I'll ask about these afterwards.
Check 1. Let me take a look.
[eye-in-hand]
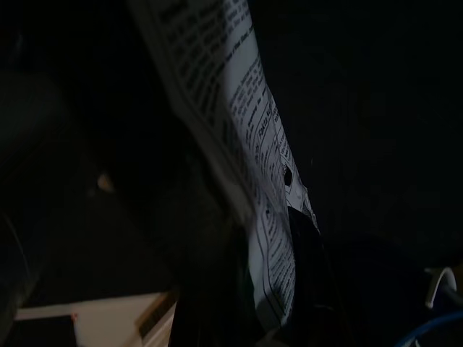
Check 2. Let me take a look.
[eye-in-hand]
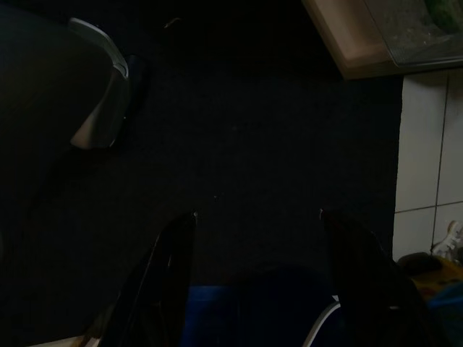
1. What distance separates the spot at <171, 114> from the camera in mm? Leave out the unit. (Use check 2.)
586
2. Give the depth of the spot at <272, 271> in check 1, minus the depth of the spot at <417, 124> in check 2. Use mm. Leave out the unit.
-633
